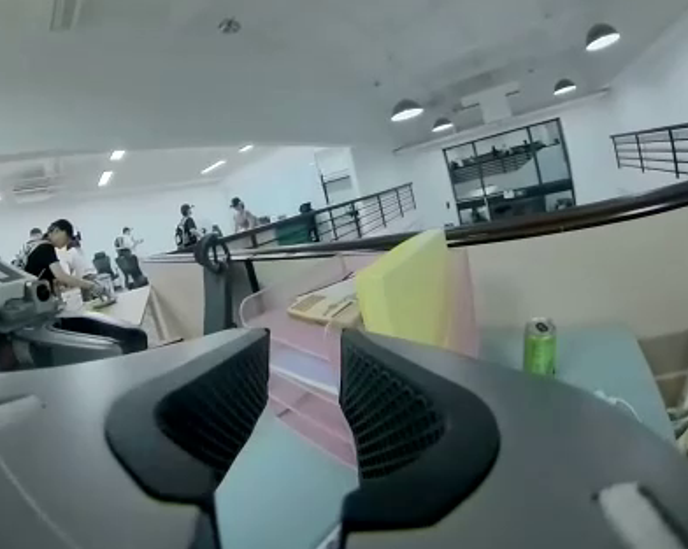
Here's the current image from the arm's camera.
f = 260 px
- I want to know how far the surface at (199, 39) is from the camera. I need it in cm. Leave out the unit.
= 200.7
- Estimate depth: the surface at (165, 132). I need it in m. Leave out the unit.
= 2.157
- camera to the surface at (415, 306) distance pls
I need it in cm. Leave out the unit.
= 40.0
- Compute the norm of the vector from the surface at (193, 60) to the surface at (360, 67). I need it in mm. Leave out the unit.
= 2922
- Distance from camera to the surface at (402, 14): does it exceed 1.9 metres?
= yep
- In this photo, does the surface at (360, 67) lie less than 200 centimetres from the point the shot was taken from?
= nope
